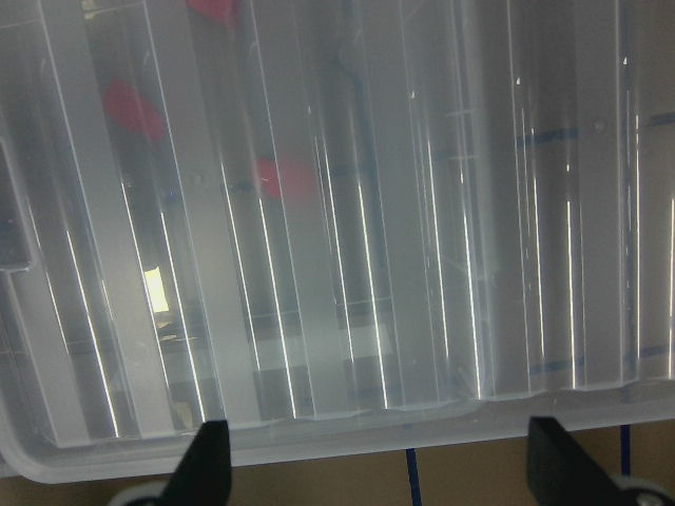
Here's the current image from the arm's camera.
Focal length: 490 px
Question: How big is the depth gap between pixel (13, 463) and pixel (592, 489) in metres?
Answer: 0.225 meters.

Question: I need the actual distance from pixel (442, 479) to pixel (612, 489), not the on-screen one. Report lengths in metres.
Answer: 0.480 meters.

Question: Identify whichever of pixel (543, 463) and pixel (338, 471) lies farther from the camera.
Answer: Pixel (338, 471).

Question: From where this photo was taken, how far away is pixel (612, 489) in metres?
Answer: 0.109 meters.

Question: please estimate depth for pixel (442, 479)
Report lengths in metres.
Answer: 0.542 meters.

